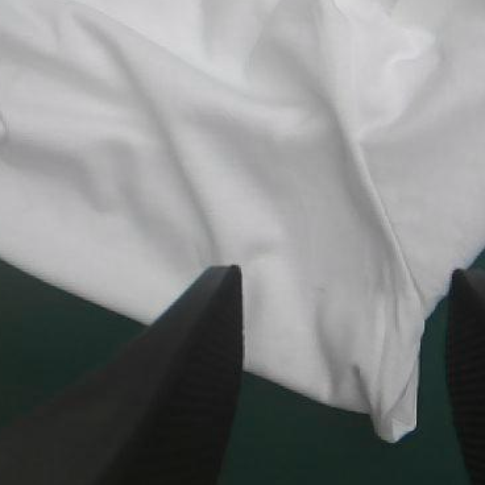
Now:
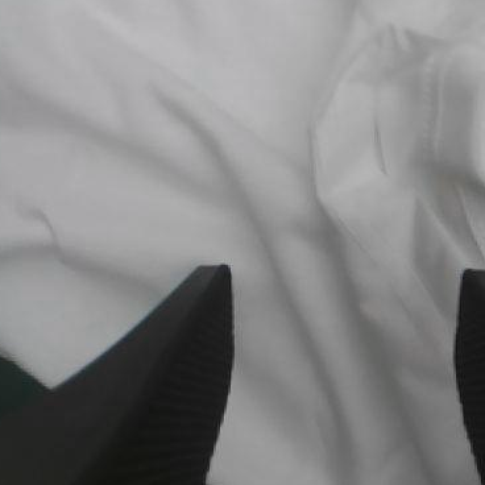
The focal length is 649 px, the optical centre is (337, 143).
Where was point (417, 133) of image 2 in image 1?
[259, 46]
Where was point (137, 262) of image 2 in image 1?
[65, 149]
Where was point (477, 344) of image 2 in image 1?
on the gripper
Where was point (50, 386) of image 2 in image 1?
out of view
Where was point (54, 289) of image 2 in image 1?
out of view
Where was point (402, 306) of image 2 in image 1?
[252, 155]
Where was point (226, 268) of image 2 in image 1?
on the gripper
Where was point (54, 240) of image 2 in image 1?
[0, 141]
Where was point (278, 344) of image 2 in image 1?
[169, 196]
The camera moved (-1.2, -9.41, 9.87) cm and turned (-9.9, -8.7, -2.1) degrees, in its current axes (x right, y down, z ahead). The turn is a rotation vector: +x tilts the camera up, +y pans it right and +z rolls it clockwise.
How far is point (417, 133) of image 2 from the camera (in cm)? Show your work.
Same point in image 1: (259, 46)
Lens distortion: small
Without the rotation = (259, 46) rotated by (9.9, 8.7, 2.1) degrees = (363, -73)
Disparity in y = -73 - 133 = -206 px
Pixels from centre = -73 - 143 = -216 px
Depth = (focal length · move down - pixels from centre · move ahead) / disparity = (649 · (-9.41) - (-216) · 9.87) / (-206) = (-6107.09 - (-2131.92)) / (-206) = -3975.17 / (-206) = 19.3 cm
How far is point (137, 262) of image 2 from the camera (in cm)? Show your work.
Same point in image 1: (65, 149)
Lens distortion: small
Without the rotation = (65, 149) rotated by (9.9, 8.7, 2.1) degrees = (174, 30)
Disparity in y = 30 - 262 = -232 px
Pixels from centre = 30 - 143 = -113 px
Depth = (focal length · move down - pixels from centre · move ahead) / disparity = (649 · (-9.41) - (-113) · 9.87) / (-232) = (-6107.09 - (-1115.31)) / (-232) = -4991.78 / (-232) = 21.5 cm
